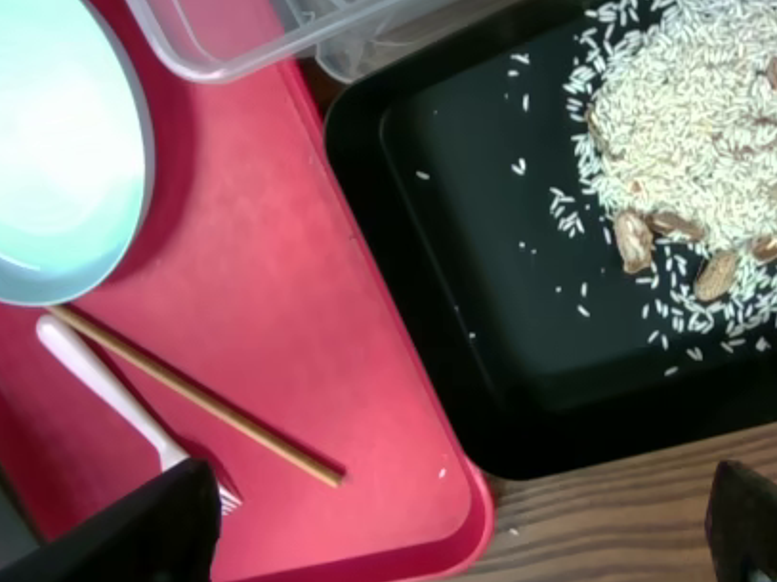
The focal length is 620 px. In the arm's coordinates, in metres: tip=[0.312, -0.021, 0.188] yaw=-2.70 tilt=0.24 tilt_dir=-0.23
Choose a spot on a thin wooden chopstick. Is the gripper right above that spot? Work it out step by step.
Thin wooden chopstick: at (62, 311)
Spot straight below the gripper: (547, 224)
Error right in the image: about -0.269 m
Error up in the image: about -0.064 m
Image right, in the arm's axes = (cos(yaw), sin(yaw)) = (cos(-2.70), sin(-2.70)) = (-0.904, -0.427)
Image up, in the arm's axes = (-sin(yaw), cos(yaw)) = (0.427, -0.904)
Move = error right * image right + error up * image up = -0.269 * (-0.904, -0.427) + (-0.064) * (0.427, -0.904) = (0.216, 0.173) m
Target = tip + move = (0.312, -0.021) + (0.216, 0.173) = (0.528, 0.152) m
Length of the move = sqrt(0.216^2 + 0.173^2) = 0.277 m
Lined up (within 0.02 m)? 0.277 >= 0.02, so no
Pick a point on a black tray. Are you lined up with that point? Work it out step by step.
Black tray: at (564, 403)
Spot straight below the gripper: (547, 224)
Error right in the image: about 0.012 m
Error up in the image: about -0.089 m
Image right, in the arm's axes = (cos(yaw), sin(yaw)) = (cos(-2.70), sin(-2.70)) = (-0.904, -0.427)
Image up, in the arm's axes = (-sin(yaw), cos(yaw)) = (0.427, -0.904)
Move = error right * image right + error up * image up = 0.012 * (-0.904, -0.427) + (-0.089) * (0.427, -0.904) = (-0.049, 0.075) m
Target = tip + move = (0.312, -0.021) + (-0.049, 0.075) = (0.263, 0.054) m
Length of the move = sqrt((-0.049)^2 + 0.075^2) = 0.090 m
Lined up (within 0.02 m)? 0.090 >= 0.02, so no
